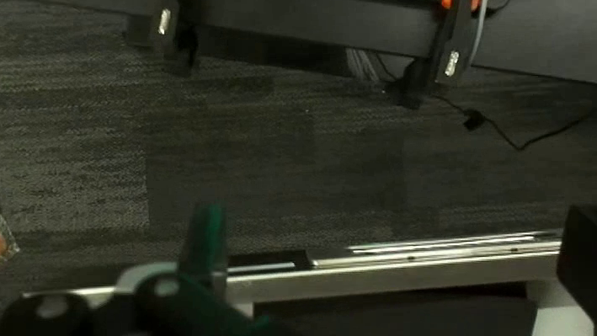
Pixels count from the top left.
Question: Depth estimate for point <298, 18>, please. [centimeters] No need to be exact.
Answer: 57 centimeters or so.

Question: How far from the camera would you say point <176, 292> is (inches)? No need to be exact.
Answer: I'd say 4 inches.

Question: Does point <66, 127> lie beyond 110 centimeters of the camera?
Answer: yep

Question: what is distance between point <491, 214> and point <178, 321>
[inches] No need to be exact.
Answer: It's about 56 inches.

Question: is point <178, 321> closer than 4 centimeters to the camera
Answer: nope

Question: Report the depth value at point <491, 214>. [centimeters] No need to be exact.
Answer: It's 145 centimeters away.

